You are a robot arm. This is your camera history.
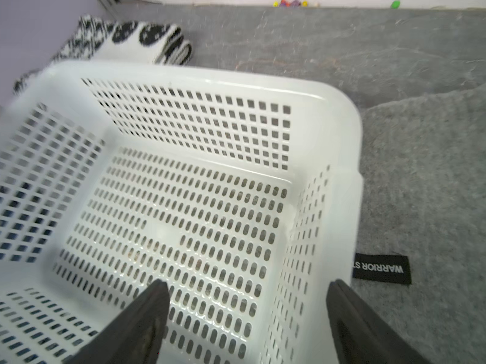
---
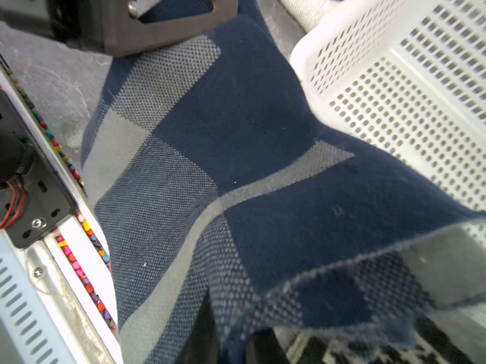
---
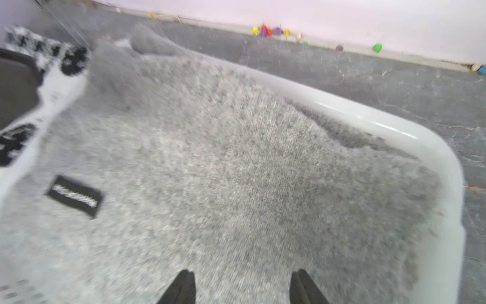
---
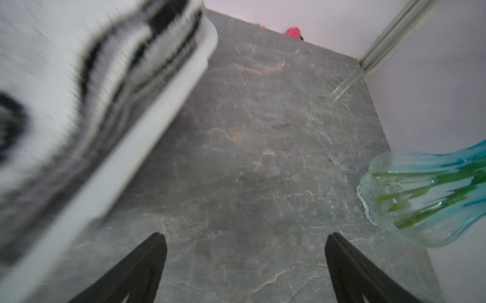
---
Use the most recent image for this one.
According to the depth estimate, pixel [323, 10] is 36.1 cm from the camera.
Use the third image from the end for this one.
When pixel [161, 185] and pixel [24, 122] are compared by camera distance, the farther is pixel [24, 122].
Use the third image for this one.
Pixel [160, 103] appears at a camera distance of 17.7 cm.
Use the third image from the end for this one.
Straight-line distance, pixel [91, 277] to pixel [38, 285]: 5.4 cm.
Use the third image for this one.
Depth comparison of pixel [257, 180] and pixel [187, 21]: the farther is pixel [187, 21].
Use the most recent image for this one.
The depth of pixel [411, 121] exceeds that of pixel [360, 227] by 11.9 cm.
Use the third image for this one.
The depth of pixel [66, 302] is 15.7 cm.
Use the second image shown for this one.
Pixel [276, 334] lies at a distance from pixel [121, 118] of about 12.7 cm.
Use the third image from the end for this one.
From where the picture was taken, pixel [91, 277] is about 21.6 cm away.
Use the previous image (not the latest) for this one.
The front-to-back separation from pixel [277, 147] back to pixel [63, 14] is 27.9 cm.
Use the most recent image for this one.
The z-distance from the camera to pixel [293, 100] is 33.0 cm.
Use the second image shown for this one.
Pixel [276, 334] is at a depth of 6.6 cm.
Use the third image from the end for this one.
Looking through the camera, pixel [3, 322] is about 19.5 cm away.
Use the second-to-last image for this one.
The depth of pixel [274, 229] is 16.0 cm.
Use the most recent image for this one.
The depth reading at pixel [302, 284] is 19.7 cm.
